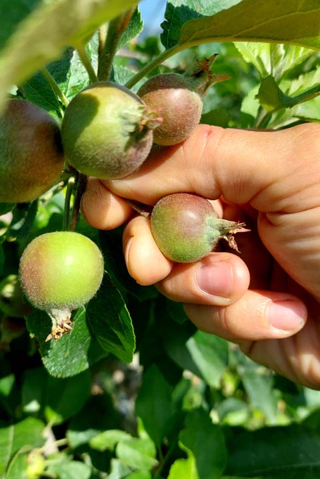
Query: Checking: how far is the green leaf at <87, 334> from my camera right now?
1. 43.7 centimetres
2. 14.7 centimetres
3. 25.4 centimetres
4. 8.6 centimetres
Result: 3
